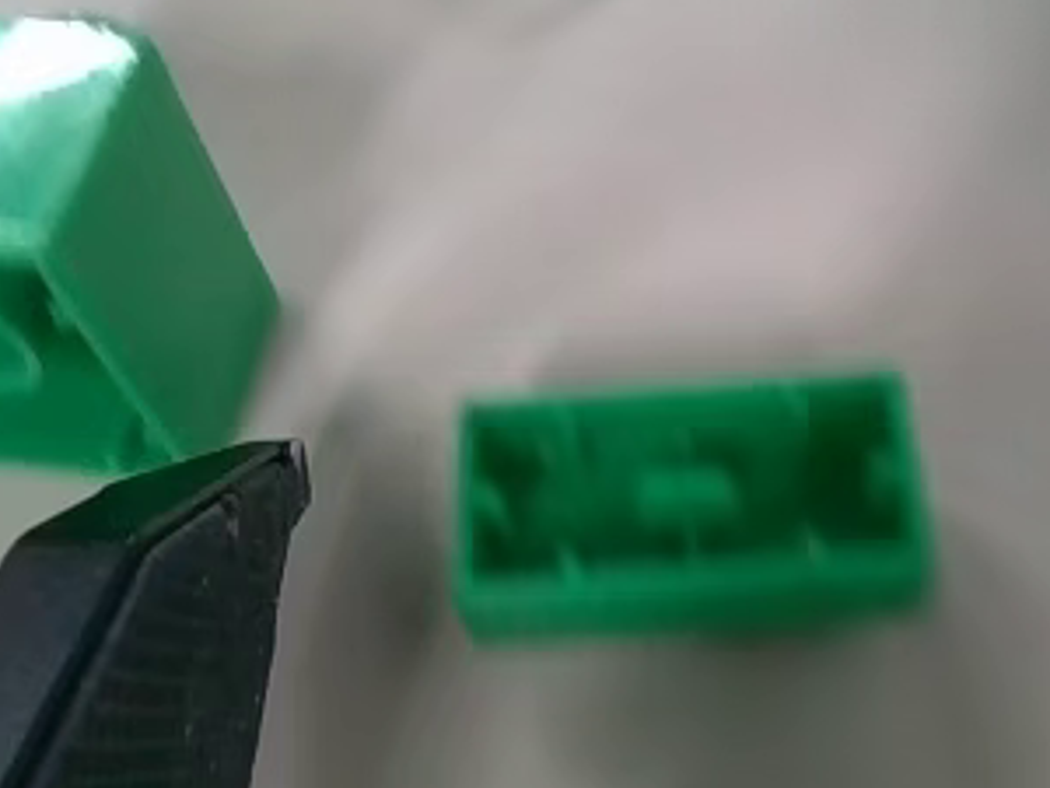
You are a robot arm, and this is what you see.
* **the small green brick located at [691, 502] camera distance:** 101 millimetres
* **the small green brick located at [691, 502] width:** 18 millimetres
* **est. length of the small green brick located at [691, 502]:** 33 millimetres
